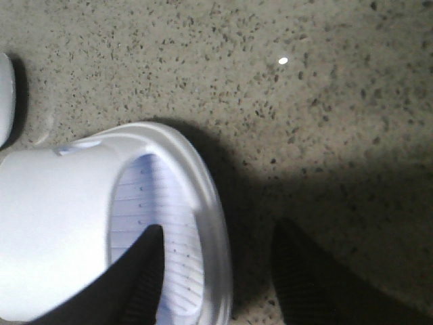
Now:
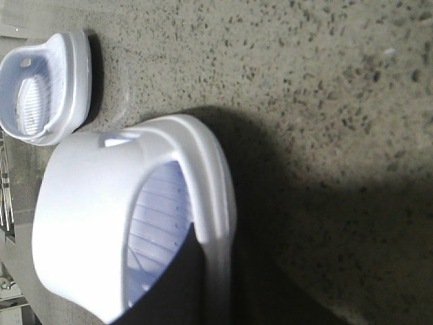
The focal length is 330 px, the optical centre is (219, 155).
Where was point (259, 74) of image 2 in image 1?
[190, 83]
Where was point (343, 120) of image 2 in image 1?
[256, 111]
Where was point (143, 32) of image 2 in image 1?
[76, 54]
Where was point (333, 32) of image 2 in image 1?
[245, 49]
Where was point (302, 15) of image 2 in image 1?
[222, 38]
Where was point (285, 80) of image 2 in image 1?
[211, 86]
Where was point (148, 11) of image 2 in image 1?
[82, 36]
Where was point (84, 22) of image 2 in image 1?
[6, 47]
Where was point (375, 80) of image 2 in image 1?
[275, 81]
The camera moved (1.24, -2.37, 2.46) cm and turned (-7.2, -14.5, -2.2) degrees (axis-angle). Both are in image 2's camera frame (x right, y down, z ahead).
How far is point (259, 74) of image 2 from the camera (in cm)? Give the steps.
In image 1: (190, 83)
Lens distortion: small
Without the rotation = (190, 83) rotated by (7.2, 14.5, 2.2) degrees = (278, 37)
Shift in y = 37 - 74 = -37 px
Pixels from centre = 37 - 155 = -118 px
Depth = (focal length * move down - pixels from centre * move ahead) / shift = (330 * (-2.37) - (-118) * 2.46) / (-37) = (-782.1 - (-290.28)) / (-37) = -491.82 / (-37) = 13.3 cm
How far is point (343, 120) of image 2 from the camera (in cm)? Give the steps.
In image 1: (256, 111)
Lens distortion: small
Without the rotation = (256, 111) rotated by (7.2, 14.5, 2.2) degrees = (350, 67)
Shift in y = 67 - 120 = -53 px
Pixels from centre = 67 - 155 = -88 px
Depth = (focal length * move down - pixels from centre * move ahead) / shift = (330 * (-2.37) - (-88) * 2.46) / (-53) = (-782.1 - (-216.48)) / (-53) = -565.62 / (-53) = 10.7 cm
